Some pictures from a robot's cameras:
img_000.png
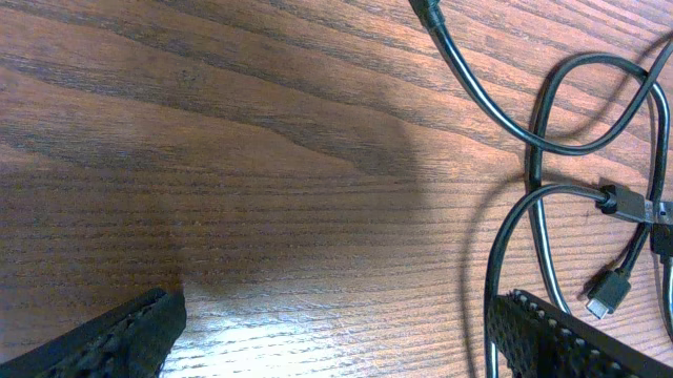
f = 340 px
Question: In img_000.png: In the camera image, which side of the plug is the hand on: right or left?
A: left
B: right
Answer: A

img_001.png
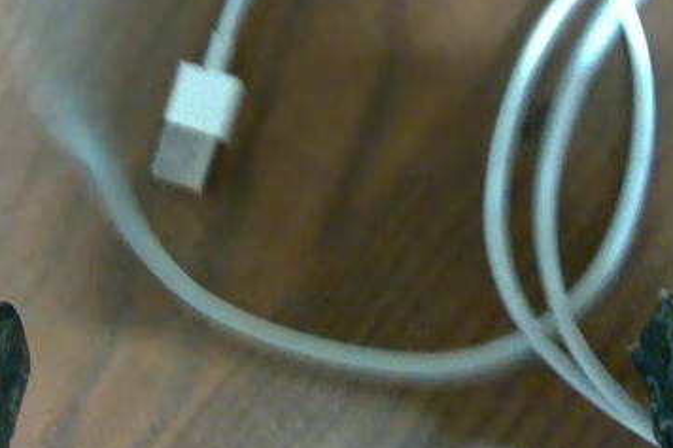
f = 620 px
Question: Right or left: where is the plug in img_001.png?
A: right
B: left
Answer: B

